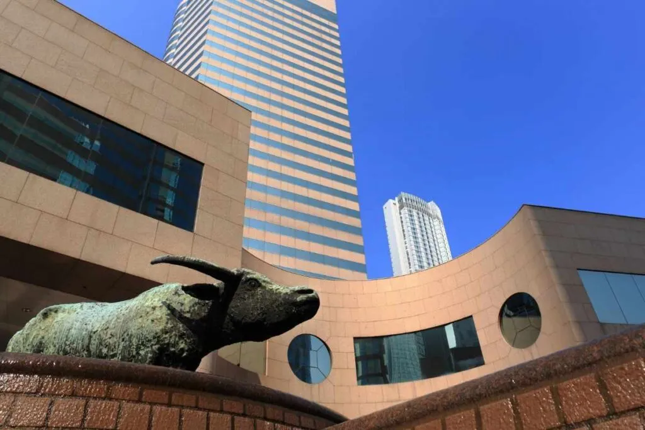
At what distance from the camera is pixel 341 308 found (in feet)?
74.1

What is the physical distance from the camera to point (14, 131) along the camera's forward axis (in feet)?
38.5

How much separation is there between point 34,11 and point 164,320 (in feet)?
42.8

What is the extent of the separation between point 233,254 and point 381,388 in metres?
10.6

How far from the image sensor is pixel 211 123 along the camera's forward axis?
1673 cm

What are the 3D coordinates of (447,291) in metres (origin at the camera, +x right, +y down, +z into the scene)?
(6.15, 3.75, 21.78)

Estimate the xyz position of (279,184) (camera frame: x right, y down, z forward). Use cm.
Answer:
(-574, -410, 5891)

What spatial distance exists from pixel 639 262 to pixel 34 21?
79.5 feet

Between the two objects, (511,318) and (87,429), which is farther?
(511,318)

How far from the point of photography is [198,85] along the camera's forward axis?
56.4 feet

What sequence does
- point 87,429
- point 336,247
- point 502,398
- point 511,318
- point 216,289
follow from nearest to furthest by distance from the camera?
point 502,398 < point 87,429 < point 216,289 < point 511,318 < point 336,247

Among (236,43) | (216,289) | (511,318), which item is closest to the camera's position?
(216,289)

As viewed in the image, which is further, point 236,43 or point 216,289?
point 236,43

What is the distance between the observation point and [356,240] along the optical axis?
6100 centimetres

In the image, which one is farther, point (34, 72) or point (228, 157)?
point (228, 157)

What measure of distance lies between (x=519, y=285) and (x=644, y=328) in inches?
683

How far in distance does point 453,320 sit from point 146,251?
47.6ft

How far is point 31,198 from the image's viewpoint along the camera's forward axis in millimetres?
11164

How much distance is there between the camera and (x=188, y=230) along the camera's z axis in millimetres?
13961

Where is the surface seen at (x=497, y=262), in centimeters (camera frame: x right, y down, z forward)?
(794, 217, 2006)

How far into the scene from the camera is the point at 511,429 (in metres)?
2.87

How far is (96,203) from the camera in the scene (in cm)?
1227

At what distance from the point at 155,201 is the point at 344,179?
54.1 m
